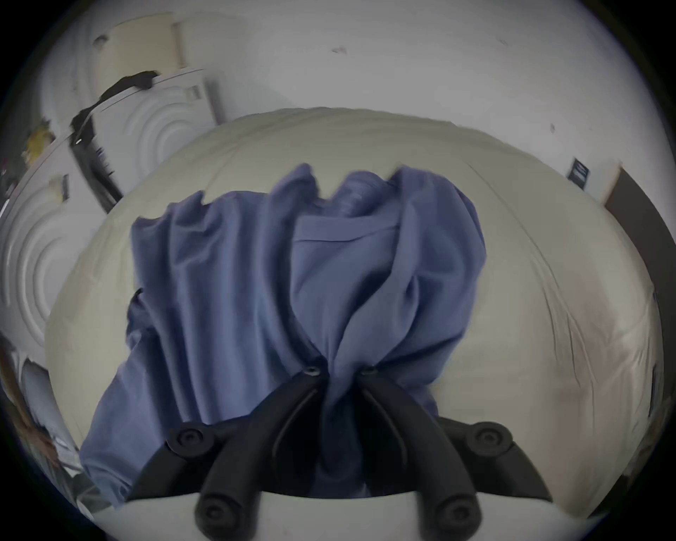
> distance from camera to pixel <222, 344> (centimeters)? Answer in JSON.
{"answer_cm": 11}
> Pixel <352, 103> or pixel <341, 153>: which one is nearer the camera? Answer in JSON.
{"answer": "pixel <341, 153>"}
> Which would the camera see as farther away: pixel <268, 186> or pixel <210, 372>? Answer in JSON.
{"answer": "pixel <268, 186>"}
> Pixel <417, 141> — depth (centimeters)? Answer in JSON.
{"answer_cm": 29}
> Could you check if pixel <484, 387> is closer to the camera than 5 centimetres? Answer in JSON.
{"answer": false}
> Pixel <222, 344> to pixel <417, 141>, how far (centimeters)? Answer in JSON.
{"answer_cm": 40}
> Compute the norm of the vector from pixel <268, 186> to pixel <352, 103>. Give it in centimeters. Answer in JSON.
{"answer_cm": 74}
